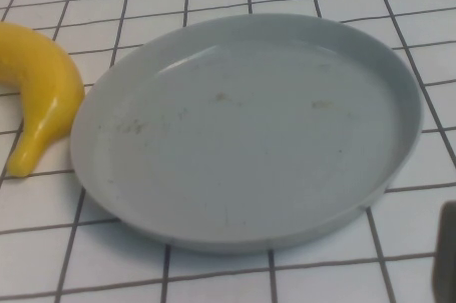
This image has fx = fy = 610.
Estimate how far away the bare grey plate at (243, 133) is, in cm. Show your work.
True size ≈ 18.4 cm
Edges: (73, 158), (421, 108)
Size in pixels = √((421 − 73)² + (158 − 108)²) = 352 px
Depth = focal length × true size ÷ size in pixels = 610 × 18.4 ÷ 352 = 31.9 cm
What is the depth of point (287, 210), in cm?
29.5
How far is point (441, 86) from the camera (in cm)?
35.4
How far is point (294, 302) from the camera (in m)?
0.260
